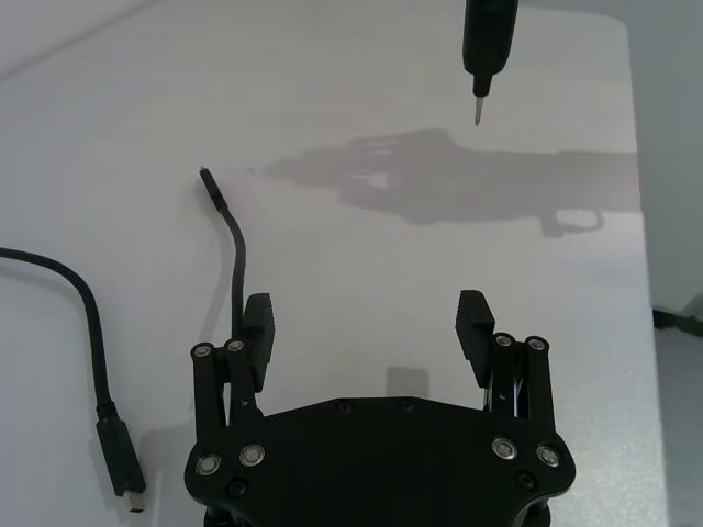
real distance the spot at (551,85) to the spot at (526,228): 19.4 cm.
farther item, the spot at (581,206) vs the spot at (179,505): The spot at (581,206).
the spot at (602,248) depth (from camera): 24.4 cm.
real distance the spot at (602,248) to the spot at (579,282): 3.2 cm.
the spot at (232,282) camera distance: 23.1 cm.
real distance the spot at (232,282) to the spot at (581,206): 21.5 cm.
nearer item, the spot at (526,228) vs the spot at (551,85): The spot at (526,228).
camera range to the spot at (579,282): 22.9 cm.
